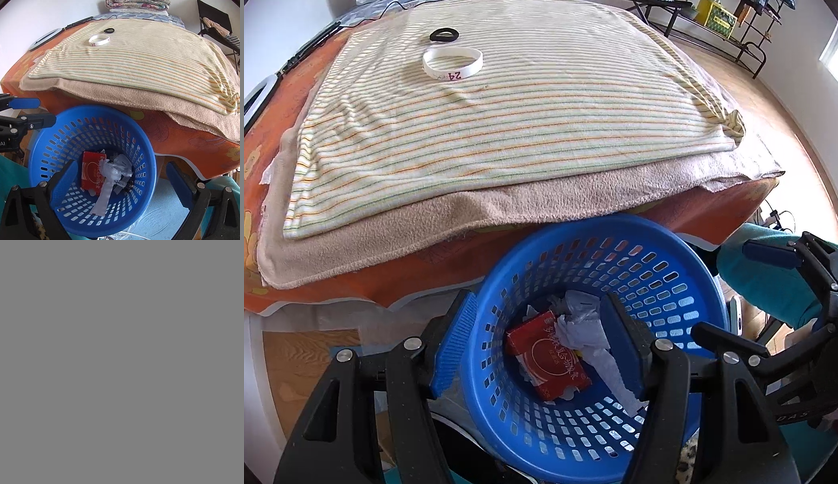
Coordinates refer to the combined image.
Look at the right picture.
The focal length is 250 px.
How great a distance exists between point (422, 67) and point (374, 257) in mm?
202

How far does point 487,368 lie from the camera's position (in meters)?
0.212

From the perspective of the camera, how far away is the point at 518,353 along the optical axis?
33.6 centimetres

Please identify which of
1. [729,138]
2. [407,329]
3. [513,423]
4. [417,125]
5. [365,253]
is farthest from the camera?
[407,329]

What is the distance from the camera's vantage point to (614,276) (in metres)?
0.327

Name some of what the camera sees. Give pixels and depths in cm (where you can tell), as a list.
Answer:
- teal sleeve (772,285)
- small black ring (443,34)
- white wristband (452,63): 19.5 cm

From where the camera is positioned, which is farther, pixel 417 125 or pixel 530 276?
pixel 530 276

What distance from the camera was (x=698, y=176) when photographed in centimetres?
18.4

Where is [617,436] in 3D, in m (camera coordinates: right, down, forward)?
(0.085, 0.216, 0.200)

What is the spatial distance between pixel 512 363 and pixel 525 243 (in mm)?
248

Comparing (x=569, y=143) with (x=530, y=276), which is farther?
(x=530, y=276)

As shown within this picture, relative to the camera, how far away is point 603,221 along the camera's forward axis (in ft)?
0.696

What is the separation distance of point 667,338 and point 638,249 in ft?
0.438

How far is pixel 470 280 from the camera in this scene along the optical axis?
279 millimetres

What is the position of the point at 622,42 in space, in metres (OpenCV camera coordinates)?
(0.128, -0.304, 0.273)

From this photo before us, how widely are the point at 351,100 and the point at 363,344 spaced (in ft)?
1.377

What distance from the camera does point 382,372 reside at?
2.44 inches

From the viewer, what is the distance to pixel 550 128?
174 millimetres
